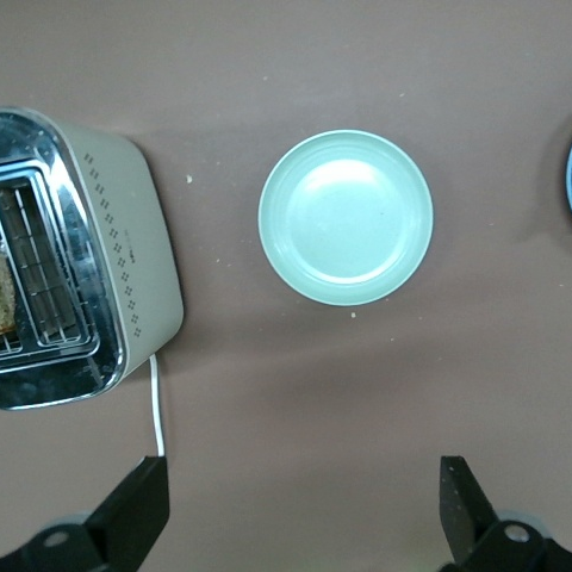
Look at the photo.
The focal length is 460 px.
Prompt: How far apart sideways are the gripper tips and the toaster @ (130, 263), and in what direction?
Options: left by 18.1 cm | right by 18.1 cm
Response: left by 18.1 cm

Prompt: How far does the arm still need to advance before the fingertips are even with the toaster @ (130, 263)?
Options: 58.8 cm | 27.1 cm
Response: 27.1 cm

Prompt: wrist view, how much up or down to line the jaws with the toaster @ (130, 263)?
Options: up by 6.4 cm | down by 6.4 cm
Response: up by 6.4 cm

